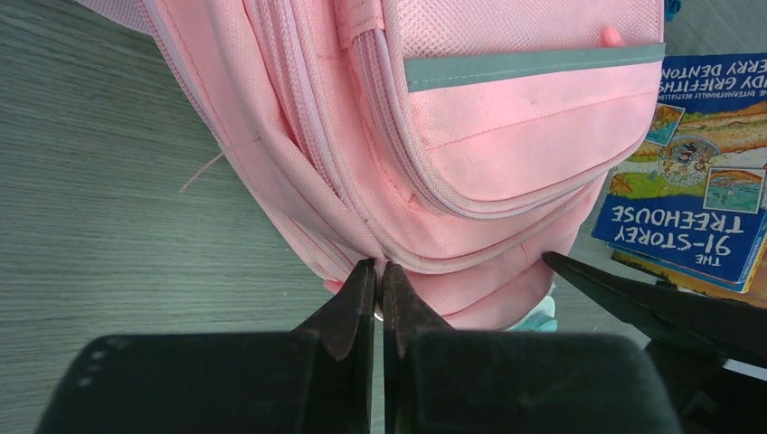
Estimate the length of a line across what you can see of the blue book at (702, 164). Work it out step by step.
Physical span ≈ 20.0 cm
Opposite edges: (667, 265), (741, 54)
Span in pixels = √((741 - 667)² + (265 - 54)²) = 224 px
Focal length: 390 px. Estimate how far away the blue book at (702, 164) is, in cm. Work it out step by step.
Depth = focal length × physical span / span in pixels = 390 × 20.0 / 224 = 34.8 cm
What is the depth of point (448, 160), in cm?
14.4
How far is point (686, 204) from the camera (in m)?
0.376
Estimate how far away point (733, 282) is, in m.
0.356
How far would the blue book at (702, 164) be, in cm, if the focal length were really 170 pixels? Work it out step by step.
Depth = focal length × physical span / span in pixels = 170 × 20.0 / 224 = 15.2 cm
